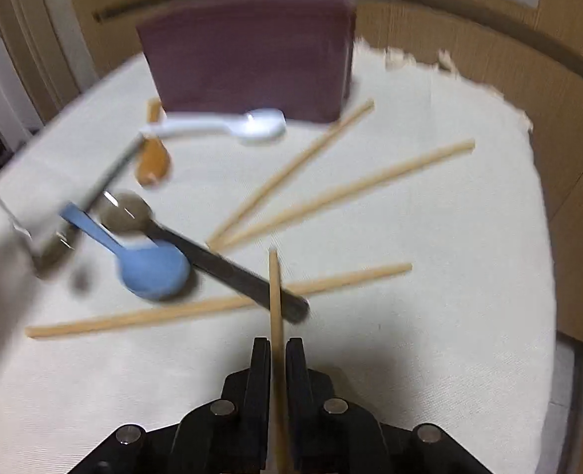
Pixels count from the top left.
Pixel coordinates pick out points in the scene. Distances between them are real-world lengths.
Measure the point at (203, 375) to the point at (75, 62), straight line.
distance from the point at (203, 375) to the point at (75, 62) is roughly 72.0 centimeters
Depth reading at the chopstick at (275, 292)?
Measured from the camera, the chopstick at (275, 292) is 15.5 centimeters away.
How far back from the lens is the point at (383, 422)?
The point at (383, 422) lies at roughly 12.0 centimeters from the camera.
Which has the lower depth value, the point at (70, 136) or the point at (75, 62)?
Of the point at (75, 62) and the point at (70, 136), the one nearer the lens is the point at (70, 136).
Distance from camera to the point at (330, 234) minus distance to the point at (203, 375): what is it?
The point at (330, 234) is more remote from the camera than the point at (203, 375) by 4.8 centimeters.
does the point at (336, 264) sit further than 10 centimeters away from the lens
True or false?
true
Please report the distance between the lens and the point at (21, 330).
In this image, the depth of the point at (21, 330) is roughly 14.6 centimeters.
